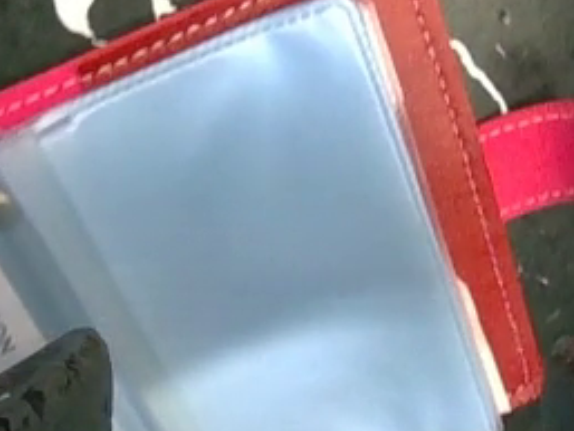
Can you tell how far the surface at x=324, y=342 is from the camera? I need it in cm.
17.4 cm
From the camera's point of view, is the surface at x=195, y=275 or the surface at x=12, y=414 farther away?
the surface at x=195, y=275
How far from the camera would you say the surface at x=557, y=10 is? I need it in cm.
17.2 cm
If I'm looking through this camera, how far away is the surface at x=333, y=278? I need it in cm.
16.7 cm
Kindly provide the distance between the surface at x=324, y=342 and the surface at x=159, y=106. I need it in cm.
5.4 cm
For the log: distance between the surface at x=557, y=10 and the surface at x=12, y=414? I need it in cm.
11.8 cm
